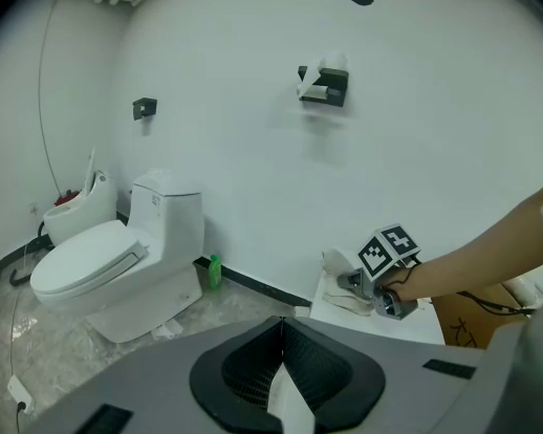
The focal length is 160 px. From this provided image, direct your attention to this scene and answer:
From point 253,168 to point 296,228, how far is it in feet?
1.117

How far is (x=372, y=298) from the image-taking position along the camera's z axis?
0.233m

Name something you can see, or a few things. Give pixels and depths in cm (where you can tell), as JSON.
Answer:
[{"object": "cloth", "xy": [343, 264], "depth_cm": 35.1}, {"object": "lid", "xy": [93, 254]}]

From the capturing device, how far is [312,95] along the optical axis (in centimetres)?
48.7

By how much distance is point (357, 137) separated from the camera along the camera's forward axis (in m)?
0.531

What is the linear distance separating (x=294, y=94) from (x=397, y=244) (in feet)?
2.196

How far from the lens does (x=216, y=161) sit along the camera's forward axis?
79.7 centimetres

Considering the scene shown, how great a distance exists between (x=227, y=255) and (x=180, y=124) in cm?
84.2

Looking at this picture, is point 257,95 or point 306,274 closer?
point 257,95

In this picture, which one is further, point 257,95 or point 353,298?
point 257,95

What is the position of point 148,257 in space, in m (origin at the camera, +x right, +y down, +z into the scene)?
(-0.466, 0.139, 0.507)

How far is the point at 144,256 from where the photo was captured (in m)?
0.501

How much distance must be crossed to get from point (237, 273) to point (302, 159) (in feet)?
2.449

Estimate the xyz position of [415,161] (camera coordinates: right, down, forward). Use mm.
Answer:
(540, -229, 461)

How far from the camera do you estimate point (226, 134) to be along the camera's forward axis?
0.734 metres

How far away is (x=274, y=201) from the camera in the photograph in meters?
0.731

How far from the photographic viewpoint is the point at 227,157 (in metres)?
0.764

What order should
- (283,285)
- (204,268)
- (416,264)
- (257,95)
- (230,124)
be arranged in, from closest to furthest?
(416,264) → (257,95) → (230,124) → (283,285) → (204,268)
